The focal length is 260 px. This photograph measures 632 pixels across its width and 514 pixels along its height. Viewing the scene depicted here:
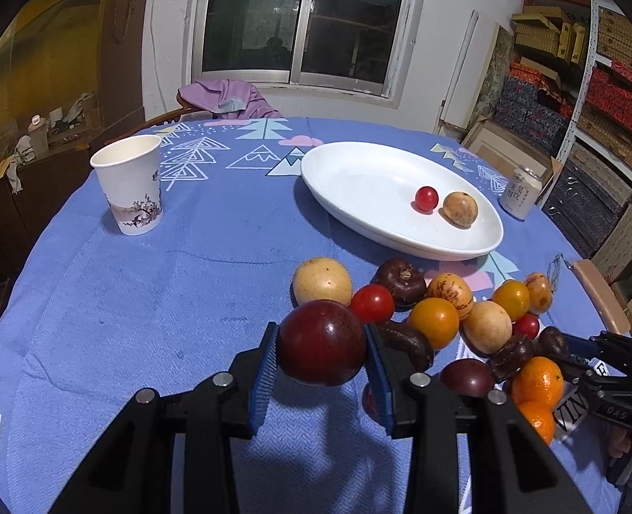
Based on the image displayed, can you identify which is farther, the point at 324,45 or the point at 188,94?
the point at 324,45

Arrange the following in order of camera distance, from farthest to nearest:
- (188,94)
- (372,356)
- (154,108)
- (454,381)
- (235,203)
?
(154,108), (188,94), (235,203), (454,381), (372,356)

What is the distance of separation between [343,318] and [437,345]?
0.091m

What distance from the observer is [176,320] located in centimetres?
16.0

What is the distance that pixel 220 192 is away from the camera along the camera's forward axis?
0.934 feet

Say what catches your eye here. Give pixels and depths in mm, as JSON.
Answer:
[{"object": "small red tomato", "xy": [426, 198], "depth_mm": 283}, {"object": "dark red plum", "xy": [322, 343], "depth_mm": 95}, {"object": "paper cup", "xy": [130, 184], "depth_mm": 180}, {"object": "white oval plate", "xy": [367, 184], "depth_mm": 328}, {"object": "tan round fruit", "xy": [460, 209], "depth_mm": 271}]

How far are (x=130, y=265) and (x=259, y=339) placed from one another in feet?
0.440

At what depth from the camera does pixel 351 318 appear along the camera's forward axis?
4.15 inches

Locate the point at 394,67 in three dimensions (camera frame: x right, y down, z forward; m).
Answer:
(0.439, -1.089, 1.170)

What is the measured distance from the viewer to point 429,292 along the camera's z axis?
0.186m

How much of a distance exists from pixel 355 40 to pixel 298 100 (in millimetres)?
501

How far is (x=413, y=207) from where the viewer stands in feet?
0.991

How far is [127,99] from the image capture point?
79.7 centimetres

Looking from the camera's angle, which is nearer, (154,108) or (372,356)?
(372,356)

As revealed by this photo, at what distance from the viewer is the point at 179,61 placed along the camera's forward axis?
2.918 ft

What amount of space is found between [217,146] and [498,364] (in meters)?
0.456

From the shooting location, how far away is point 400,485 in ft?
0.325

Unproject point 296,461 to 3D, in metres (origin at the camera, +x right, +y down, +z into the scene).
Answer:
(-0.011, 0.108, 0.109)
